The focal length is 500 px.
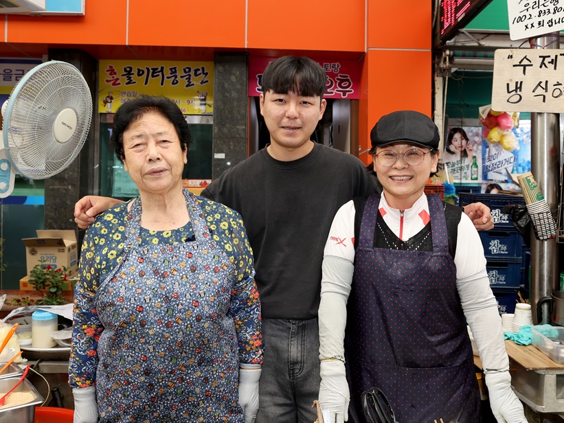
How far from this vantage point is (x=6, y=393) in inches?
65.0

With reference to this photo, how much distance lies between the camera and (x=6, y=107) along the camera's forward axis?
2.15 m

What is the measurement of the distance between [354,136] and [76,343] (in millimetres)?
4832

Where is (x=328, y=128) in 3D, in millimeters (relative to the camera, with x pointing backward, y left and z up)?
(-8133, -770, 1373)

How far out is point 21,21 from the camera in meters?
5.49

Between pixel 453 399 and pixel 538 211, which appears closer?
pixel 453 399

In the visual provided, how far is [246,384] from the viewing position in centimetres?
198

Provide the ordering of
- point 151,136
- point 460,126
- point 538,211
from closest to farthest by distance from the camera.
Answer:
point 151,136 → point 538,211 → point 460,126

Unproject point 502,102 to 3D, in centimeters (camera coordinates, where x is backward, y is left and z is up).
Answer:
(-281, -126, 62)

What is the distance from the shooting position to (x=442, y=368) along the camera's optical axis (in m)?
1.99

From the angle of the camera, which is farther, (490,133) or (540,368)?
(490,133)

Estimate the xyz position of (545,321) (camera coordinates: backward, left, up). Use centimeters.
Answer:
(-299, -159, -66)

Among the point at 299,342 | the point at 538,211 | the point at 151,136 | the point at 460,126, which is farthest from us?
the point at 460,126

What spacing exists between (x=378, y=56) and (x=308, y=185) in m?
3.66

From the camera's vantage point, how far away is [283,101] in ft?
7.27

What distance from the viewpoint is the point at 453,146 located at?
6.41 metres

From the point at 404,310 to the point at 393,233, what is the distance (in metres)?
0.30

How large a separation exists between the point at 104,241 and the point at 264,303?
0.80 m

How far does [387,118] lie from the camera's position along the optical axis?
6.41 ft

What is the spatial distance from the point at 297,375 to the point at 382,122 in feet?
3.92

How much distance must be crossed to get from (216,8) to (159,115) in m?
4.17

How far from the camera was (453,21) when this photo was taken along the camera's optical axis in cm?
489
